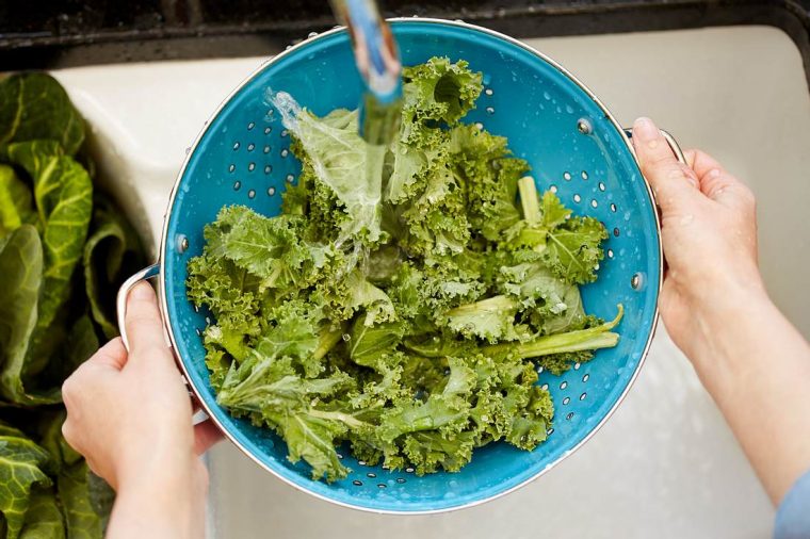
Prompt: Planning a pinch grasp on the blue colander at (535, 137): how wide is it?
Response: 27.1 centimetres

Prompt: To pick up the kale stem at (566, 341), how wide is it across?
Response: 1.0 centimetres

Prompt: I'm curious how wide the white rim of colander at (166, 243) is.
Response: 26.0 centimetres

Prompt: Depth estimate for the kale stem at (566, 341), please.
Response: 69.1 centimetres

